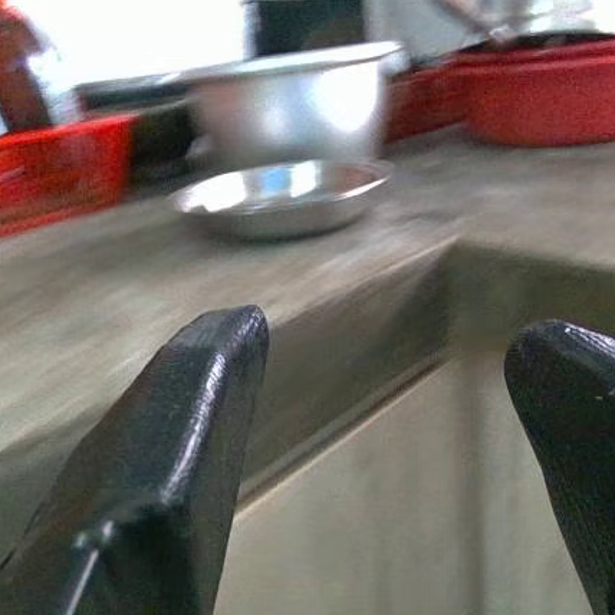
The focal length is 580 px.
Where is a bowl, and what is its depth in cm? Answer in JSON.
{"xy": [328, 184], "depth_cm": 51.7}
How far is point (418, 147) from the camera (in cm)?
76.0
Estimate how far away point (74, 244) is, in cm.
46.1
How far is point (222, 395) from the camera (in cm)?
7.2
